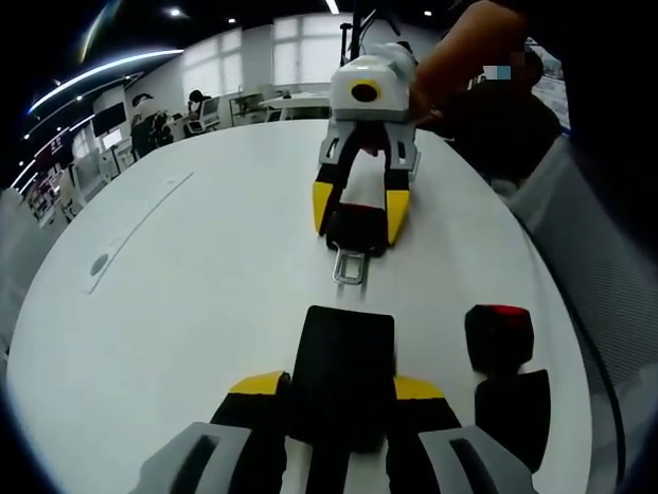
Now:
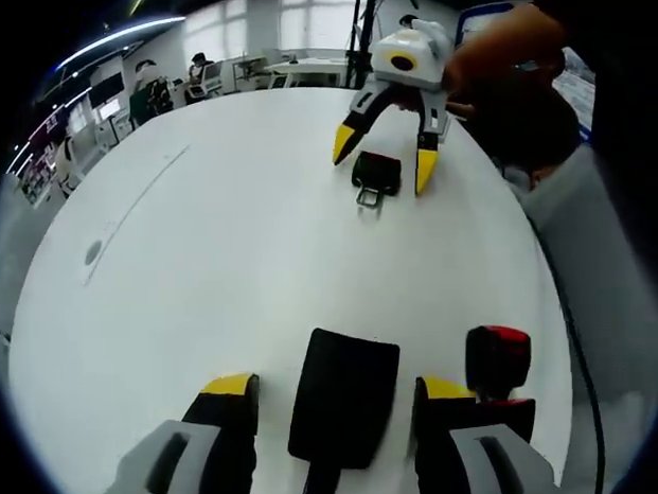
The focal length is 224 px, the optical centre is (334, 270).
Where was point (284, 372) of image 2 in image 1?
[283, 363]
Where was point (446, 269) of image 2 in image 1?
[436, 264]
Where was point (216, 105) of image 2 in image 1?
[213, 138]
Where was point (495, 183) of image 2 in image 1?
[478, 190]
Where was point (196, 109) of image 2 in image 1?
[194, 142]
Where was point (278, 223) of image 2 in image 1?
[275, 234]
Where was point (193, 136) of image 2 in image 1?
[193, 165]
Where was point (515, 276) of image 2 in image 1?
[506, 266]
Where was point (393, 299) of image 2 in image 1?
[387, 292]
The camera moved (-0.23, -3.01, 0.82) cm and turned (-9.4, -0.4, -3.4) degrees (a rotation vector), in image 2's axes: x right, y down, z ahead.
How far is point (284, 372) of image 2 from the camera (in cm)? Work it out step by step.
In image 1: (283, 363)
Lens distortion: too large to triangulate
Estimated depth ≈ 13.0 cm
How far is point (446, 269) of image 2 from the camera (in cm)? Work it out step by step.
In image 1: (436, 264)
Lens distortion: too large to triangulate
Estimated depth ≈ 17.9 cm
